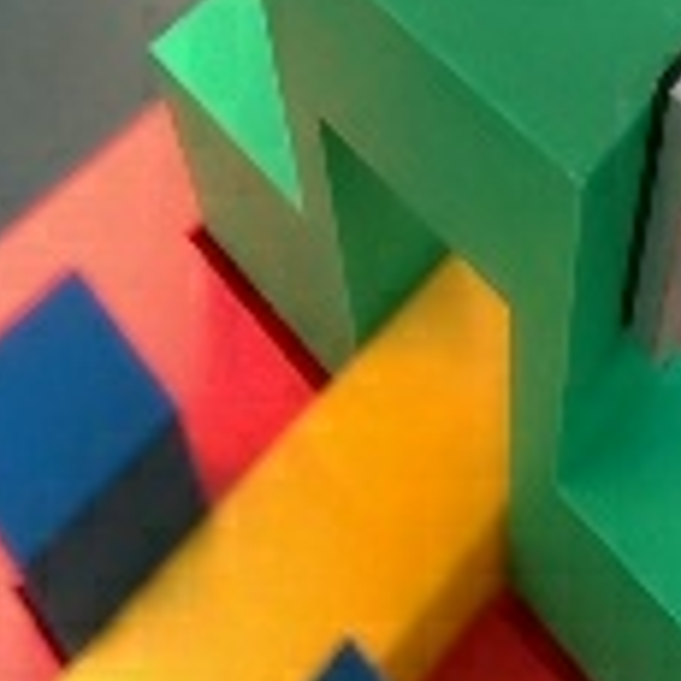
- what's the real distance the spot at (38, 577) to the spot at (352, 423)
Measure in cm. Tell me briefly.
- Estimated: 5.8 cm.
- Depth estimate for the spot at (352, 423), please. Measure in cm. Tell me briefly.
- Roughly 17.7 cm.
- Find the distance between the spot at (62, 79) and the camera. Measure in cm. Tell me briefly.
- 33.8 cm from the camera.
